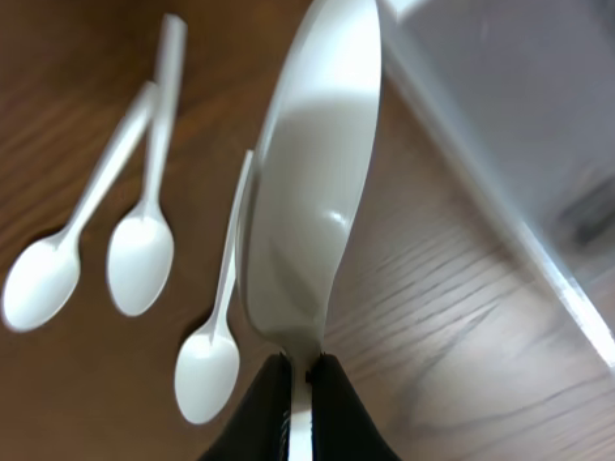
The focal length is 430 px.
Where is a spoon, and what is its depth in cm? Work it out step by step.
Position in the image: (41, 280)
Endpoints: (10, 326), (150, 116)
Size in the image = √((150 − 10)² + (326 − 116)²) = 252 px
True size ≈ 15.4 cm
Distance = focal length × true size ÷ size in the image = 430 × 15.4 ÷ 252 = 26.3 cm
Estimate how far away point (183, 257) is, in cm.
25.5
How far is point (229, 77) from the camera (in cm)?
23.3
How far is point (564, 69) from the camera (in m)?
0.221
